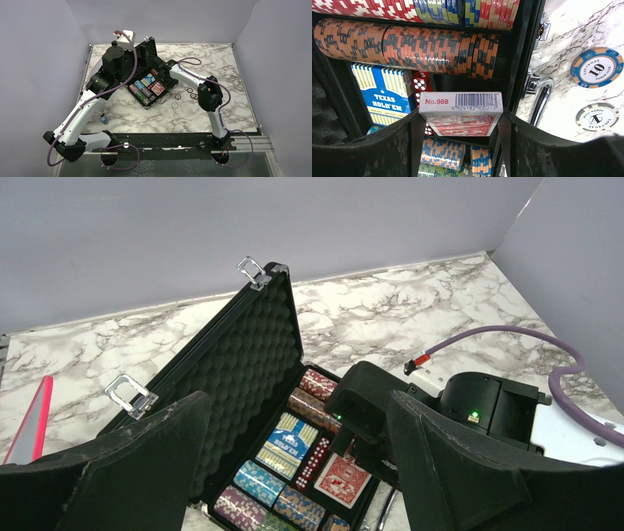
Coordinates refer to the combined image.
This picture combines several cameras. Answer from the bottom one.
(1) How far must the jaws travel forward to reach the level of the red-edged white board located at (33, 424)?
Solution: I'd say 66 mm.
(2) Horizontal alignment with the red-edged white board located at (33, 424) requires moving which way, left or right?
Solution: That's left.
